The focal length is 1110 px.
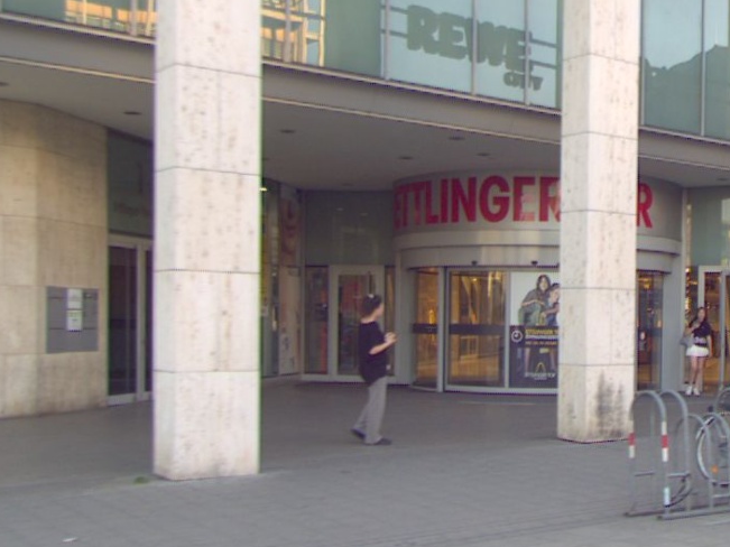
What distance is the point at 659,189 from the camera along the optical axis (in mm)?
21313

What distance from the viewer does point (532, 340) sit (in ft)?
68.8

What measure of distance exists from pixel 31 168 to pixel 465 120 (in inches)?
241

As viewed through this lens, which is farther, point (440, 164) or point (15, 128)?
point (440, 164)

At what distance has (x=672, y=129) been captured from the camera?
18948mm

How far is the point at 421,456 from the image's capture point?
11.7 meters

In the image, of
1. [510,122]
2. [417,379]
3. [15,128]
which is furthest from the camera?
[417,379]

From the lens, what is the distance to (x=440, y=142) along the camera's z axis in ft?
61.4

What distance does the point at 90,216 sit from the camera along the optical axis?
57.3ft

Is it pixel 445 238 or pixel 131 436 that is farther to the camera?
pixel 445 238

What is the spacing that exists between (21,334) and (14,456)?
4271mm

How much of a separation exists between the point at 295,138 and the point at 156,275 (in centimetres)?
827

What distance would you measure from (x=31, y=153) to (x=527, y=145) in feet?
25.0

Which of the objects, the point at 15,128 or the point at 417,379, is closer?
the point at 15,128

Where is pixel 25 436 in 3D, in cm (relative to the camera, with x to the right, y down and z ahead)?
(-389, 185, 1371)

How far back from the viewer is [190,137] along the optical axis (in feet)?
35.2

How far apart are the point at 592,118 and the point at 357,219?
12217 mm

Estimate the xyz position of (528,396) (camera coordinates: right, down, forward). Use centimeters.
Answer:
(286, 204, 1900)

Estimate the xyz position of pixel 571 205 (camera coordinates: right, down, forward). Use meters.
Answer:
(2.55, -0.80, 13.53)

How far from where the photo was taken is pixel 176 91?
10.7 metres

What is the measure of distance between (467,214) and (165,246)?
11.0 meters

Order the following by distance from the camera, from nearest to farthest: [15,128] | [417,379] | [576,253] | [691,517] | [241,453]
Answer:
1. [691,517]
2. [241,453]
3. [576,253]
4. [15,128]
5. [417,379]

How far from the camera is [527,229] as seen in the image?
812 inches
